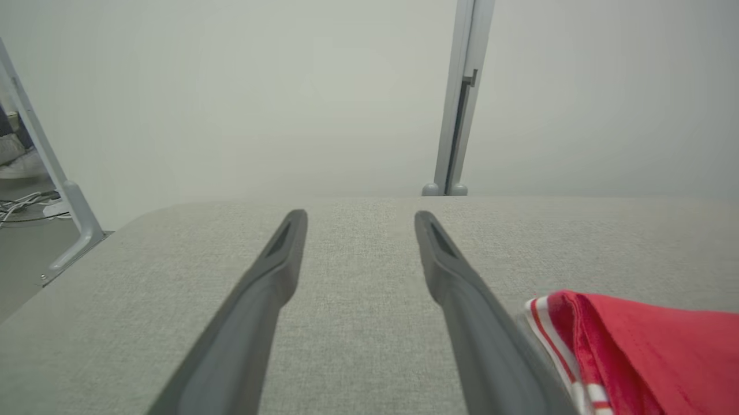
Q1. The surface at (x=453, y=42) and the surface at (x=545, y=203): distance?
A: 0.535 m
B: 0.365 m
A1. B

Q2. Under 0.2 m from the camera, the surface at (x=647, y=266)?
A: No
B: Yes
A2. A

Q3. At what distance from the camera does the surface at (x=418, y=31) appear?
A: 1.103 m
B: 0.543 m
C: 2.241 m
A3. B

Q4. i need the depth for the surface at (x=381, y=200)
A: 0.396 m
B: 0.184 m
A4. A

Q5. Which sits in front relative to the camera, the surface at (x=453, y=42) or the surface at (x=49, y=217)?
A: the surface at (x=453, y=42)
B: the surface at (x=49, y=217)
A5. A

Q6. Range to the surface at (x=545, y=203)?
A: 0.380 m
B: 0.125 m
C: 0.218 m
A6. A

